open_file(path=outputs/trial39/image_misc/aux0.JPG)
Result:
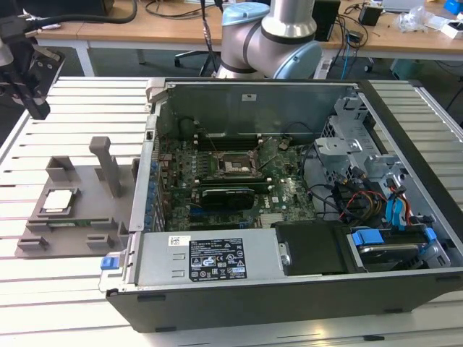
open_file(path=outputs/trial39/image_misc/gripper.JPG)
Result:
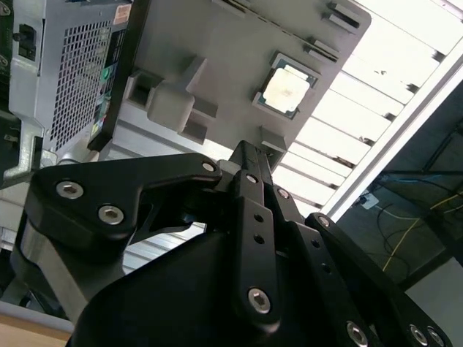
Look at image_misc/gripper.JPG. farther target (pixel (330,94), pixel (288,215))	Pixel (330,94).
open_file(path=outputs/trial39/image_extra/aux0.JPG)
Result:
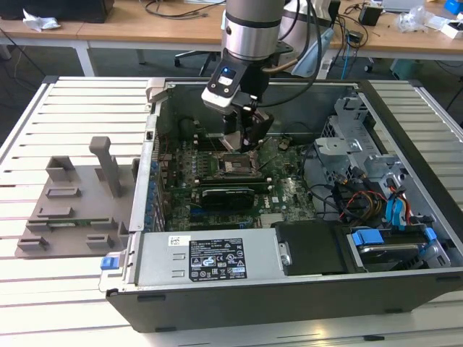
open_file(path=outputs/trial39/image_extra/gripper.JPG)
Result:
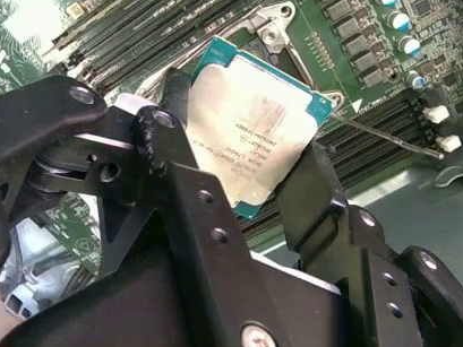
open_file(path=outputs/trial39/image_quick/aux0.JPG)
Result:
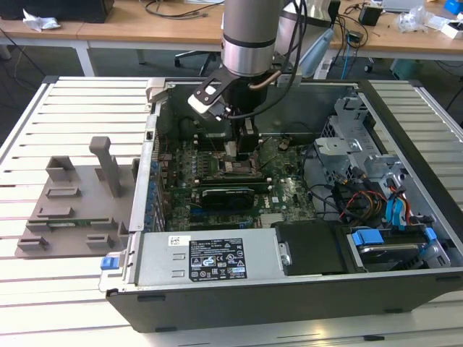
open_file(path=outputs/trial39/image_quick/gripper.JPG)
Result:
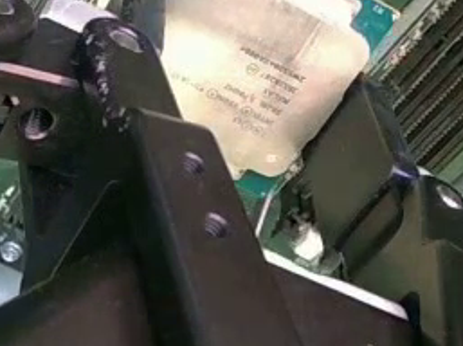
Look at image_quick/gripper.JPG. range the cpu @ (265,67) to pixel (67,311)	8.4 centimeters.
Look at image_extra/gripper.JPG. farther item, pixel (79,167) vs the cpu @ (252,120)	The cpu @ (252,120).
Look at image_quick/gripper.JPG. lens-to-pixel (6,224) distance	26.0 centimeters.
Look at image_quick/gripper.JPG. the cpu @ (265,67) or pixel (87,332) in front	Pixel (87,332).
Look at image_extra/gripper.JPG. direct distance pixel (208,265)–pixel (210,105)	7.6 centimeters.
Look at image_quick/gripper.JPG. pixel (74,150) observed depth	10.8 centimeters.
